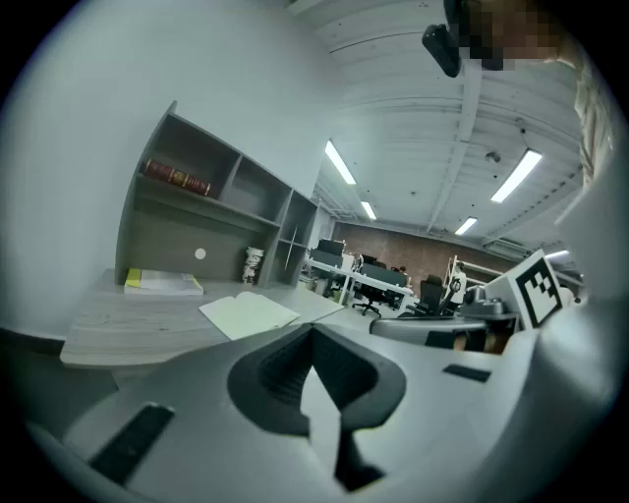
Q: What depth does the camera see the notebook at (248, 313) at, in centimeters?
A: 42.7 cm
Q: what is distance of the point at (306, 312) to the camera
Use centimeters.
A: 59.0 cm
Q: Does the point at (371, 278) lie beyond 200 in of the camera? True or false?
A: False
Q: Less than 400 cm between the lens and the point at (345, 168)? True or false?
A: True
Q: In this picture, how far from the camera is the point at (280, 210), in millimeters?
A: 745 mm
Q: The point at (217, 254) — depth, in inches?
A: 24.8 in
